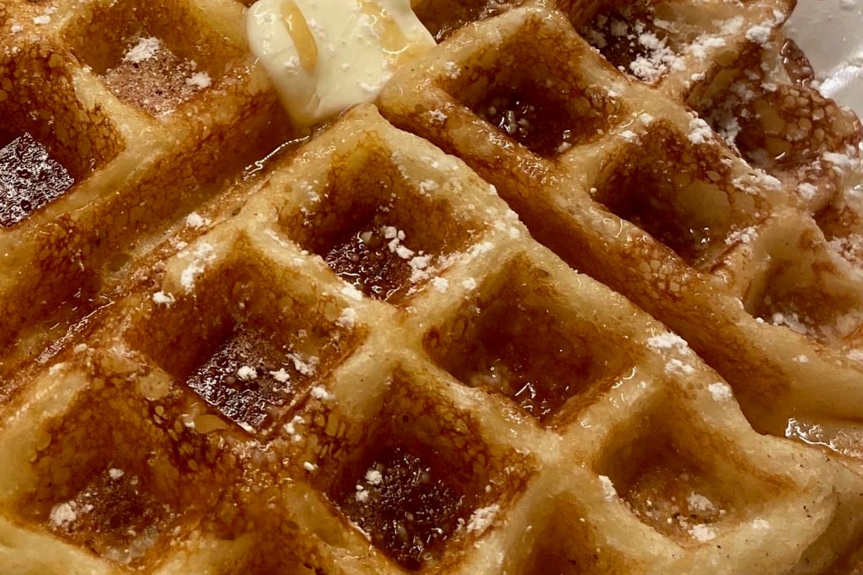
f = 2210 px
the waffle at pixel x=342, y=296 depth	341mm
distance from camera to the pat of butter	368mm
